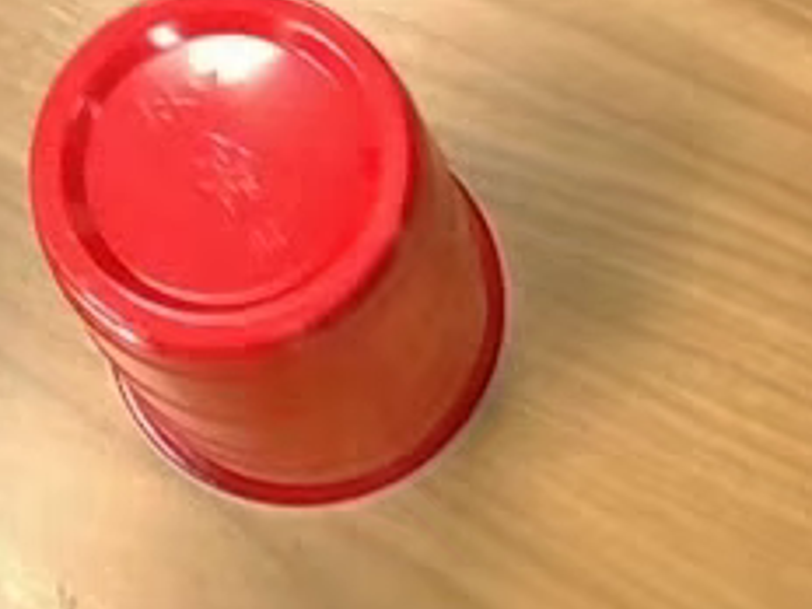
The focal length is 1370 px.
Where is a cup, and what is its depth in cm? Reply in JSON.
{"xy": [271, 250], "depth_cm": 21.3}
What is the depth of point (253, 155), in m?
0.217
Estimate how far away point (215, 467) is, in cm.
31.2
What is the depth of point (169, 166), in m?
0.217
